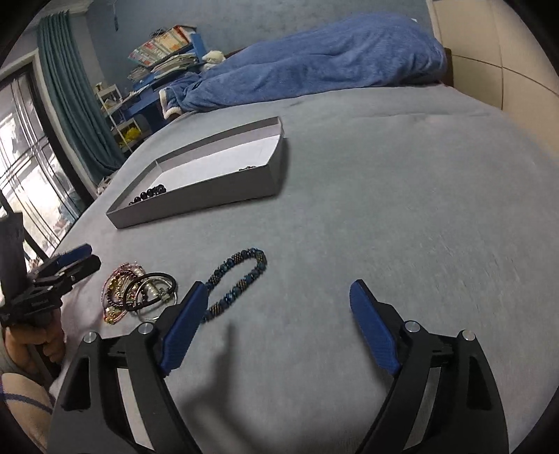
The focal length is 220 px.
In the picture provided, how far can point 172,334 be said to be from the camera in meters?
0.069

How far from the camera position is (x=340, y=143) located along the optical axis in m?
0.291

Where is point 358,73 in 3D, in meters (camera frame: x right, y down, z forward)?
(0.328, -0.623, 0.647)

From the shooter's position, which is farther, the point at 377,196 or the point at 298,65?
the point at 298,65

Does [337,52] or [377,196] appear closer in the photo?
[377,196]

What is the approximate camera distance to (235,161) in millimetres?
328

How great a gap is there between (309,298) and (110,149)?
2385 mm

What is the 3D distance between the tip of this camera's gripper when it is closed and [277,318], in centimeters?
2.1

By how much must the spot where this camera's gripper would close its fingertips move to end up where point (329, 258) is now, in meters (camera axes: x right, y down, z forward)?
(0.038, -0.015, 0.026)

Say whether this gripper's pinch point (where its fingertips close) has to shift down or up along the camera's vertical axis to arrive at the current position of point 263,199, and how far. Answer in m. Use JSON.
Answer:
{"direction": "up", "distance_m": 0.068}

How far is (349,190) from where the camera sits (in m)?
0.206

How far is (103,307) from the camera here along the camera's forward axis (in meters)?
0.171

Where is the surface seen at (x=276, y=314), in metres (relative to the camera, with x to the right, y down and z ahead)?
(0.000, 0.056, 0.133)

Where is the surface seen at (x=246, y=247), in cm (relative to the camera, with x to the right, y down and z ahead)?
(-2.7, 1.6, 18.7)

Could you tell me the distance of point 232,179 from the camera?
0.717 ft

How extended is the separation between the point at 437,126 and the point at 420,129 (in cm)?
4.9

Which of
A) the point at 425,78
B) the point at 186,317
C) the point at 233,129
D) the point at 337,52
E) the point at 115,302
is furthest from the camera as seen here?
the point at 337,52

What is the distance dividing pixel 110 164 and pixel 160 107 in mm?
748

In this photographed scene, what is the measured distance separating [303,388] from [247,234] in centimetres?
14.0

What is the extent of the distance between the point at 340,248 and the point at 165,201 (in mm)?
213

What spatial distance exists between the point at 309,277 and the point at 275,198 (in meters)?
0.108

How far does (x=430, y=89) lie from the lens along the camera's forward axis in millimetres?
502

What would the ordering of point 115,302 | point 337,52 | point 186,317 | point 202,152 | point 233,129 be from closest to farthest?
1. point 186,317
2. point 115,302
3. point 233,129
4. point 202,152
5. point 337,52

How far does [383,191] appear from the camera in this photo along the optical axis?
0.624 feet

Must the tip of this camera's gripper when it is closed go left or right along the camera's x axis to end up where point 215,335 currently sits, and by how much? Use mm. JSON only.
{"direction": "left", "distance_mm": 44}

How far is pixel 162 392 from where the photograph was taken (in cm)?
4.1

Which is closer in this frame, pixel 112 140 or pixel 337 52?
pixel 337 52
